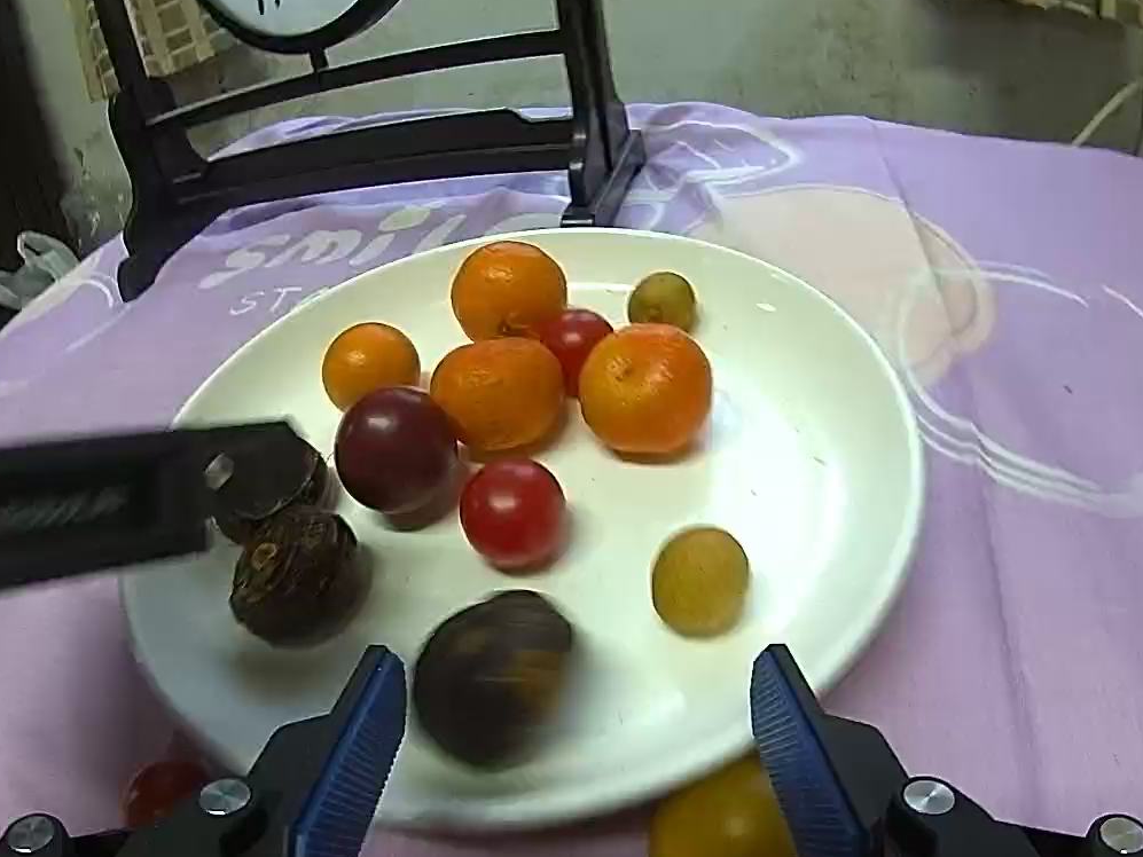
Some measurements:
A gripper closing on the red tomato at pixel <509, 502> needs an opening of about 2.9 centimeters.
The distance from the camera to the white oval plate comes out to 22.1 centimeters.
A gripper closing on the dark brown wrinkled fruit at pixel <491, 668> needs an opening of about 3.1 centimeters.
The estimated width of the orange at pixel <643, 388> is 4.2 centimeters.
Given the orange at pixel <643, 388> and the dark brown wrinkled fruit at pixel <491, 668>, the farther one from the lens is the orange.
From the viewpoint of this photo, the red tomato at pixel <509, 502> is 19.2 centimeters away.
